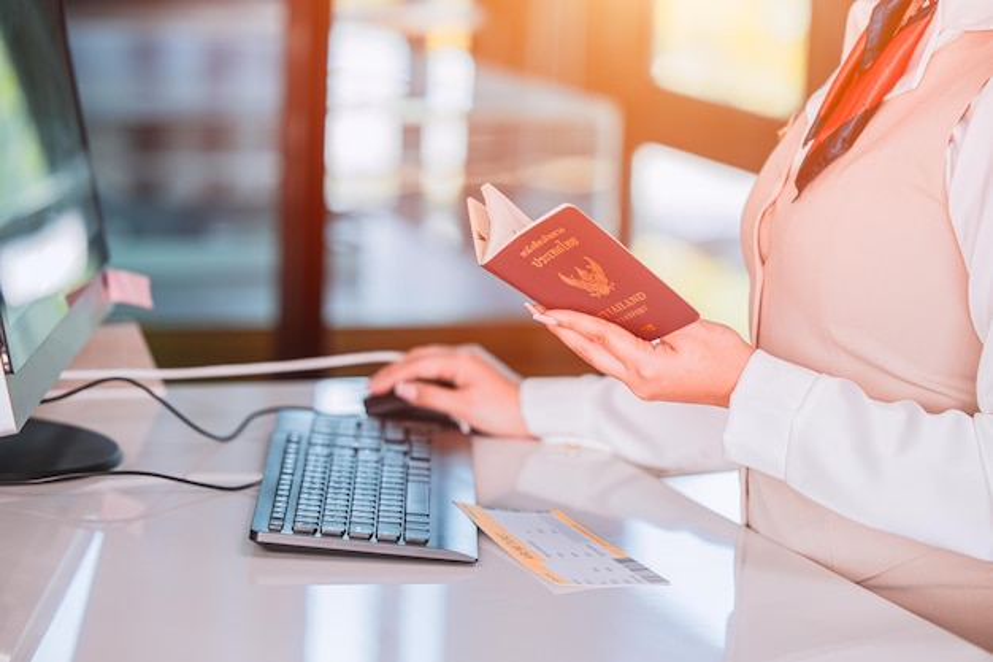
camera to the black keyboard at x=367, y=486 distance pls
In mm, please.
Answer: Approx. 1301 mm.
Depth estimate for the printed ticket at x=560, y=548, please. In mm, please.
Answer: Approx. 1254 mm.
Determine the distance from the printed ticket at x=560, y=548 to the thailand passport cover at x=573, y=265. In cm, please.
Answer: Approx. 18.6 cm.
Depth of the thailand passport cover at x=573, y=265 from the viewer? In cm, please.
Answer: Approx. 119.5 cm.
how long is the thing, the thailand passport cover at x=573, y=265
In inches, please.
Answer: Approx. 5.8 in.
